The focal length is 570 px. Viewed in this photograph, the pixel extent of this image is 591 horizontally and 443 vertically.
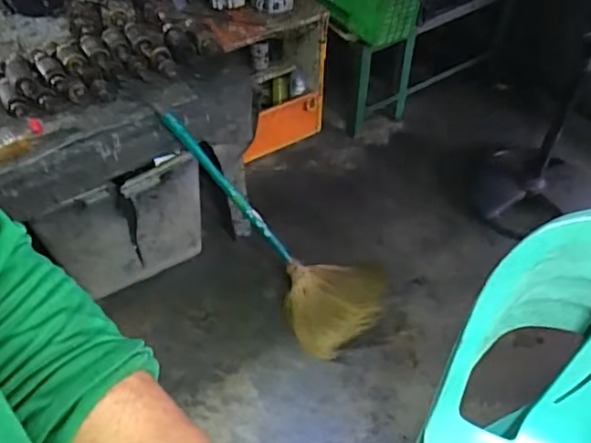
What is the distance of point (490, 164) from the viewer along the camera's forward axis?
1848 millimetres

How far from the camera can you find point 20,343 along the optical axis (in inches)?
11.78

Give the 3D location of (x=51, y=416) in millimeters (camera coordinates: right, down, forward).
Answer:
(-124, 99, 288)

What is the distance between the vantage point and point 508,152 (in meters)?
1.91

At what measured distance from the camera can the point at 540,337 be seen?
155.6cm

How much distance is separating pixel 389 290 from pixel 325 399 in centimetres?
39.7

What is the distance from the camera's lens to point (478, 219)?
5.860 feet

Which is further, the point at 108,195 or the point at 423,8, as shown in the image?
the point at 423,8

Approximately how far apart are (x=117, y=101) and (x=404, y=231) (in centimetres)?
93.6

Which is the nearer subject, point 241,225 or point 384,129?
point 241,225

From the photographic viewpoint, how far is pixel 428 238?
175.7 cm

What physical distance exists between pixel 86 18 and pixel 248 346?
96.4cm

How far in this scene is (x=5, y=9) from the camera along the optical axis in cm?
155.5

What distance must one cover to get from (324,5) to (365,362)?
3.580 feet

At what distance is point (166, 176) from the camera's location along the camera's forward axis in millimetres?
1419

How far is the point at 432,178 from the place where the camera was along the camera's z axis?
1872 mm

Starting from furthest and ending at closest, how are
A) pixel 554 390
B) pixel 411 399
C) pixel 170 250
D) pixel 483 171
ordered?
pixel 483 171 → pixel 170 250 → pixel 411 399 → pixel 554 390

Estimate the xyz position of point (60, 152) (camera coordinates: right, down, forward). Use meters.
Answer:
(-0.508, -0.150, 1.213)

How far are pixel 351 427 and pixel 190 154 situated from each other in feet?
2.46

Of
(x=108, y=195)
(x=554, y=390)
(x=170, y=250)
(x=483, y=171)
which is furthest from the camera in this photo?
(x=483, y=171)

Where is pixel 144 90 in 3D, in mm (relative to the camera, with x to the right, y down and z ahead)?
(-369, -319, 1375)

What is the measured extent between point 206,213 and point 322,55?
70.6 centimetres

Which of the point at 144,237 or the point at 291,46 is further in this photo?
the point at 291,46
